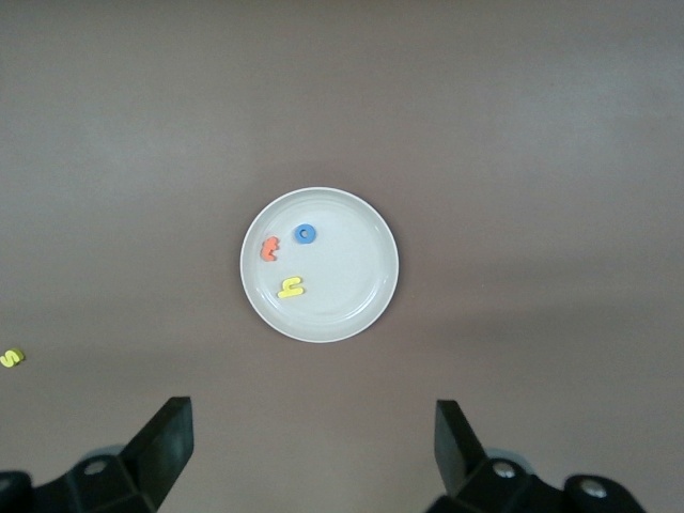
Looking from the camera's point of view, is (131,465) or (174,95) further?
(174,95)

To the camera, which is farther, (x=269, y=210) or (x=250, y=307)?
(x=250, y=307)

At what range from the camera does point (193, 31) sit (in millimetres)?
497

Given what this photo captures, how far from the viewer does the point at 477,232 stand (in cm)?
53.6

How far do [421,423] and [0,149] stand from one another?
0.661m

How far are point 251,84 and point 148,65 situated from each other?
5.09 inches

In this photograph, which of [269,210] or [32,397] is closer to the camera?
[269,210]

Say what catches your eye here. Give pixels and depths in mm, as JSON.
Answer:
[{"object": "beige plate", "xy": [358, 305], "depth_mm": 545}]

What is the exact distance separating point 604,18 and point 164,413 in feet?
2.039

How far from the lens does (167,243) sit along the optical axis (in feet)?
1.766

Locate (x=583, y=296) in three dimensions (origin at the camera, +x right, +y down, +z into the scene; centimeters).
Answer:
(31.8, 5.1, 54.8)

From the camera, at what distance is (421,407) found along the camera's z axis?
57.4 centimetres

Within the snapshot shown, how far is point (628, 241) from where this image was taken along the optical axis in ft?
1.762

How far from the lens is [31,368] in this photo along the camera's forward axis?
56.7 centimetres

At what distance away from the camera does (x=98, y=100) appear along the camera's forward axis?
0.510m

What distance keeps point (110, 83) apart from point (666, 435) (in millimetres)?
880

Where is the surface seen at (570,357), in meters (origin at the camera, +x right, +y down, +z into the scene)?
(0.308, 0.136, 0.561)

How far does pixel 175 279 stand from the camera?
1.793 ft
